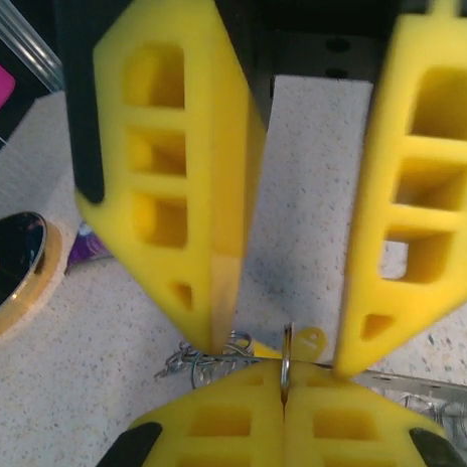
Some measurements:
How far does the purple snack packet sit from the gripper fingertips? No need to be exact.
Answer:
Approximately 313 millimeters
